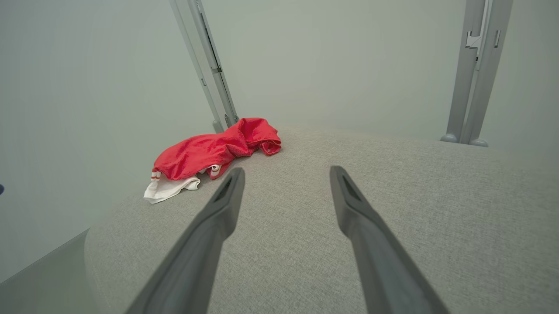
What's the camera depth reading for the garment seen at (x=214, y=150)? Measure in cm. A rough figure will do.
42cm

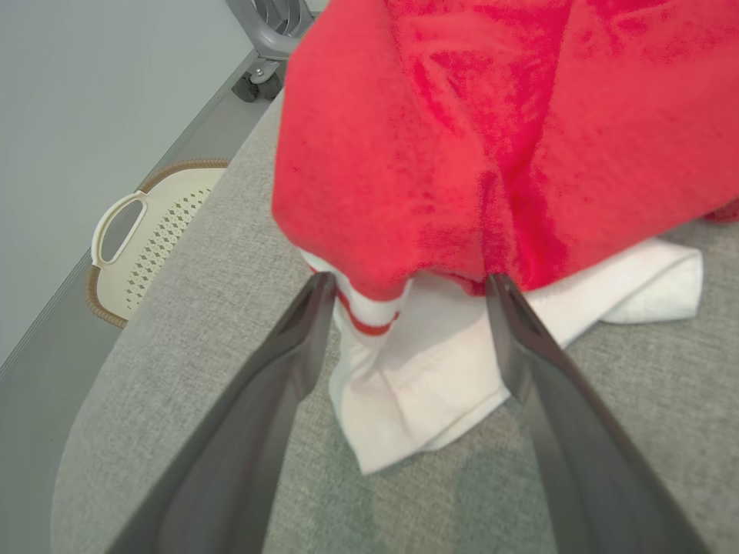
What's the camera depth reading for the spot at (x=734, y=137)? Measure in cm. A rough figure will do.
8cm

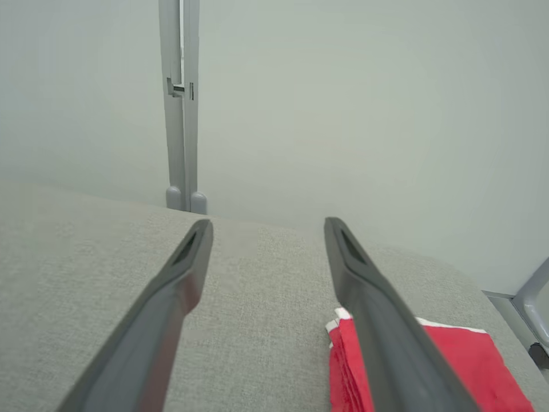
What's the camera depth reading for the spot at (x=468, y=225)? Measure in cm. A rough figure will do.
70cm

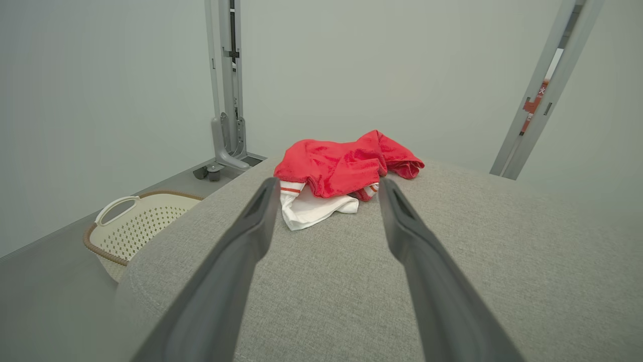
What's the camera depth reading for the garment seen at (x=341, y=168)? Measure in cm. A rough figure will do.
35cm

